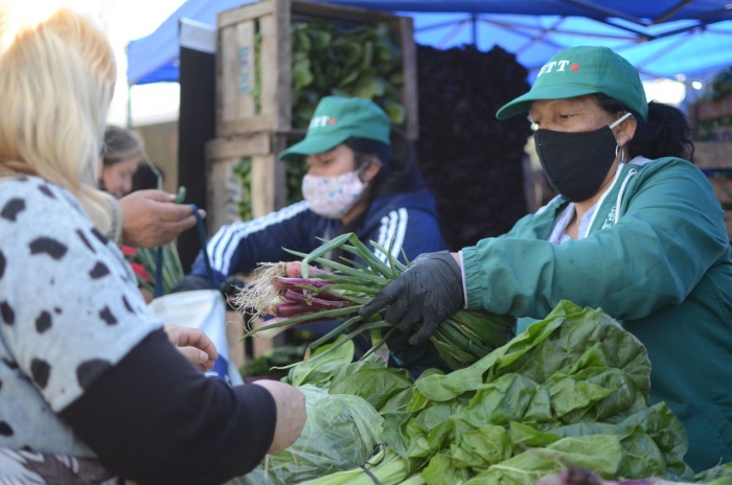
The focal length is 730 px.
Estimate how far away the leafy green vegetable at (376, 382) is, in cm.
216.2
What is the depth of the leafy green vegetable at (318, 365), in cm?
239.5
